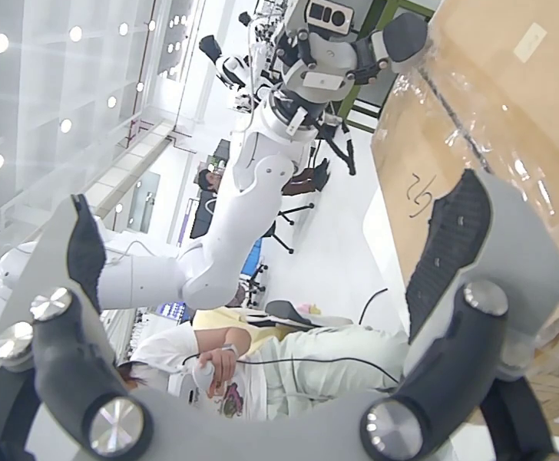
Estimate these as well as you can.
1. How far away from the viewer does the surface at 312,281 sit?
Around 298.7 centimeters.
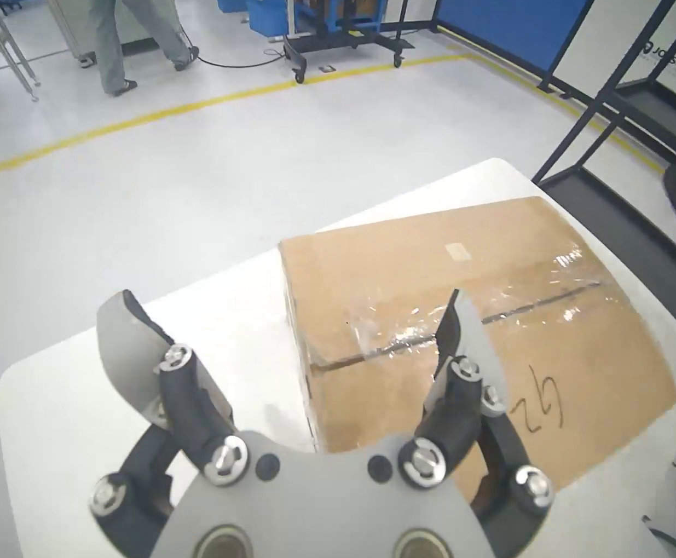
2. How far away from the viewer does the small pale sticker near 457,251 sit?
Around 24.4 centimeters.
